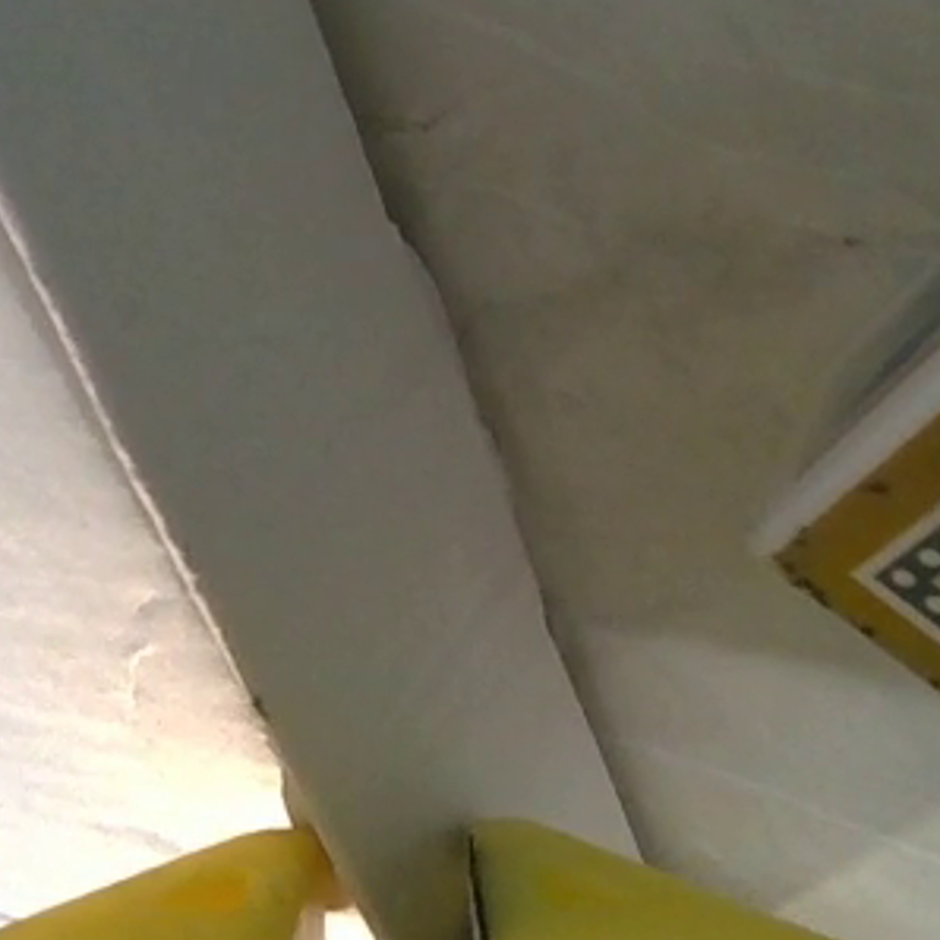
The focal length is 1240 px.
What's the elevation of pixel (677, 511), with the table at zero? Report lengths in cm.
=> ~0.0 centimetres
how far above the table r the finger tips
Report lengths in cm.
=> ~2.4 centimetres
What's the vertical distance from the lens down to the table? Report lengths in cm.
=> ~6.6 centimetres
